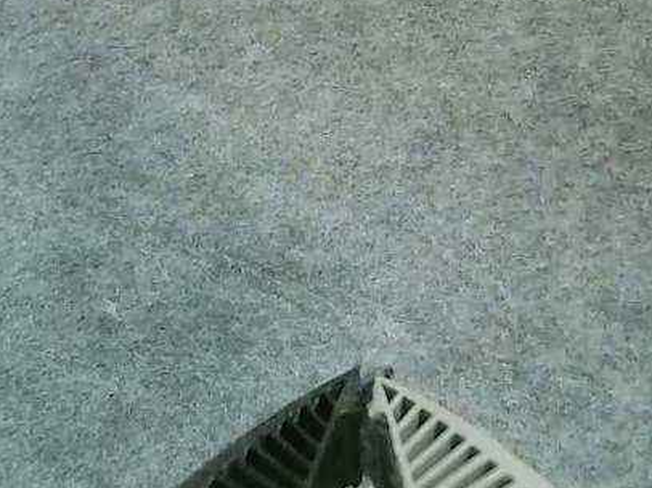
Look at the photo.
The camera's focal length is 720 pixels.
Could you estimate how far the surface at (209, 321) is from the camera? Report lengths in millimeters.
227

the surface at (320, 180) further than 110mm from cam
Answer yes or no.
yes

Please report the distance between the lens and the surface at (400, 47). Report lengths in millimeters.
274

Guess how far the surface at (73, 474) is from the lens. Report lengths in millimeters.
208

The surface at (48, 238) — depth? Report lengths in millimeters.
246

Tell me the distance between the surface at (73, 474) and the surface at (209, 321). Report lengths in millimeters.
57

